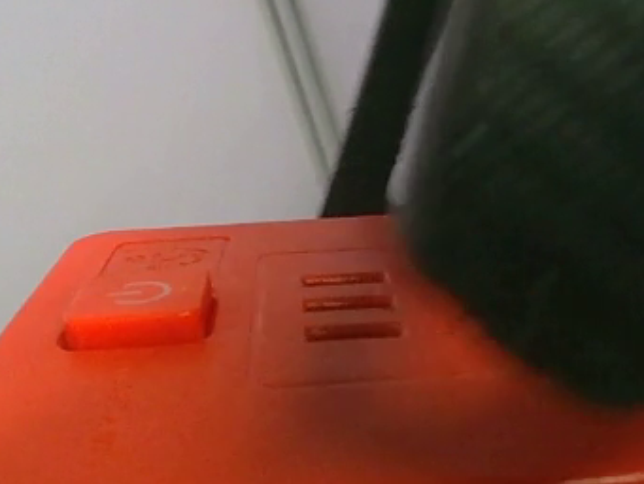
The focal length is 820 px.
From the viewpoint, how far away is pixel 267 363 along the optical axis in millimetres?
61

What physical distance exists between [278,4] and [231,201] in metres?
0.198

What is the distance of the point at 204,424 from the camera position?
5.4cm

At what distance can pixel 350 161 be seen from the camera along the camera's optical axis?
0.446 ft

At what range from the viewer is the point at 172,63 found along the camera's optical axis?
2.343ft

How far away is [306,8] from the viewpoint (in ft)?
2.647

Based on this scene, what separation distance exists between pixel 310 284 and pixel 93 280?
0.76 inches

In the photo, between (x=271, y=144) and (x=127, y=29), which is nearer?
(x=127, y=29)

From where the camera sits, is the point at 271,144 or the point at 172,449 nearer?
the point at 172,449

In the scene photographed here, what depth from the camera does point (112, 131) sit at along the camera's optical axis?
66.4 centimetres

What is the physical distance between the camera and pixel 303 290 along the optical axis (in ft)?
0.242

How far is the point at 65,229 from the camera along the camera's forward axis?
63.2 centimetres

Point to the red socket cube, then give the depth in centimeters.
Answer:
(323, 473), 4.8 centimeters

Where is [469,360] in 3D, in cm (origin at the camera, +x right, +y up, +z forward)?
(1.1, -0.9, 6.1)

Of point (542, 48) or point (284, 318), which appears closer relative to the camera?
point (542, 48)

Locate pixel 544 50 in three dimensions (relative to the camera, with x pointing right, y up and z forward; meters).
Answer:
(0.010, 0.009, 0.037)
